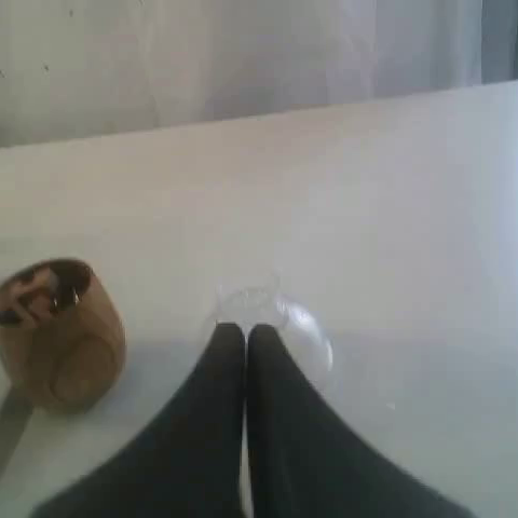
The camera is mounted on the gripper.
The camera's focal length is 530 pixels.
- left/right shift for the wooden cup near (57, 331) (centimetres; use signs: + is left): +10.0
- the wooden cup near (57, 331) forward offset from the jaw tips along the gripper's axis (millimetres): 160
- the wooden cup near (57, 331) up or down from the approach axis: down
